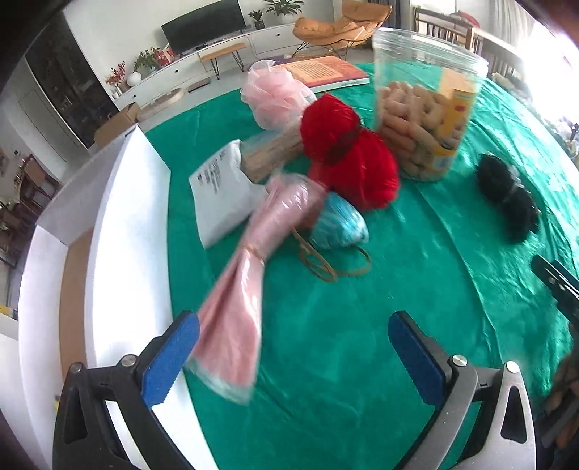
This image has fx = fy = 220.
Looking through the camera, the white packet at [221, 188] is about 18.5 cm away.
The distance between the lens and the surface at [148, 181] is 21.2 cm.
Of the teal pouch at [340, 224] and the book at [322, 72], the one farther from the camera is the book.
The distance from the camera to the surface at [178, 399] comes out to 13.0 cm.
When the surface at [141, 120] and the surface at [107, 281] are compared by distance to the camera, the closer is the surface at [107, 281].
